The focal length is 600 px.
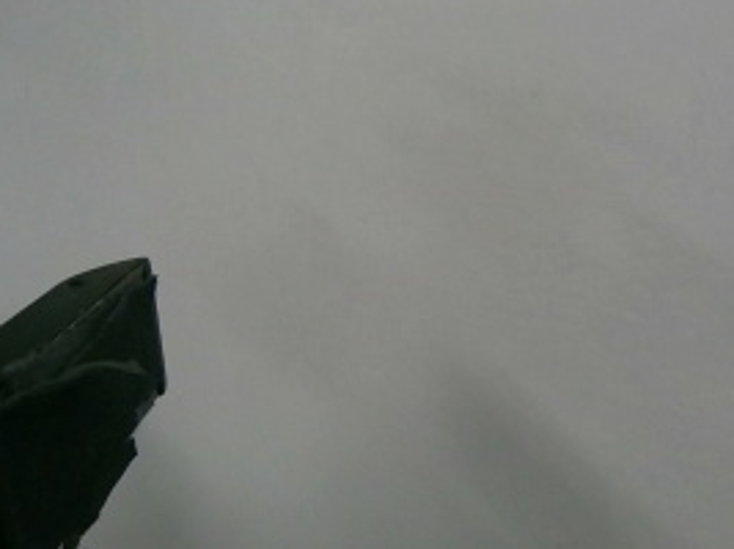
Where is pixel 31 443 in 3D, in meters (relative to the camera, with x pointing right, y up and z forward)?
(-0.034, -0.017, 0.063)

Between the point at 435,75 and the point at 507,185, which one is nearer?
the point at 507,185

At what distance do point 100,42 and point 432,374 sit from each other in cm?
17.9

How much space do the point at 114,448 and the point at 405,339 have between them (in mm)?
100

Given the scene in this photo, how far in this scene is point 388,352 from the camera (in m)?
0.17

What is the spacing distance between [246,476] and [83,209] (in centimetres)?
10.3

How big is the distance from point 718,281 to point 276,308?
0.416 feet

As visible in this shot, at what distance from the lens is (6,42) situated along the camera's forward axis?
0.766ft

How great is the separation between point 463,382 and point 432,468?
0.92 inches

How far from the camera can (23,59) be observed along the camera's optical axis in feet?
0.75

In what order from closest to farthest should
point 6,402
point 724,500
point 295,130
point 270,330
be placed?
point 6,402 → point 724,500 → point 270,330 → point 295,130

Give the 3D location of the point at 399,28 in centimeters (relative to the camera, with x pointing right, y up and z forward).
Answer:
(1.2, 9.1, 21.7)

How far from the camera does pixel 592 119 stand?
0.630 feet

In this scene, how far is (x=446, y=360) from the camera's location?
164 mm

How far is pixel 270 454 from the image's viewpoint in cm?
15.9

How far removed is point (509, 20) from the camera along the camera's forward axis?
0.21 m

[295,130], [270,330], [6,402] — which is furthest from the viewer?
[295,130]

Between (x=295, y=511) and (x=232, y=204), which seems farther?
(x=232, y=204)

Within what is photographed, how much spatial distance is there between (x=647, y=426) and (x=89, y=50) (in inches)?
9.02

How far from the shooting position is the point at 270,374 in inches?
6.62

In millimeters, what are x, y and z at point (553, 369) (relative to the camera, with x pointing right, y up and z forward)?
(51, -26, 160)

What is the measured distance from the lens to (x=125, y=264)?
8.8 cm

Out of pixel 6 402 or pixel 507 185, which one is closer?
pixel 6 402
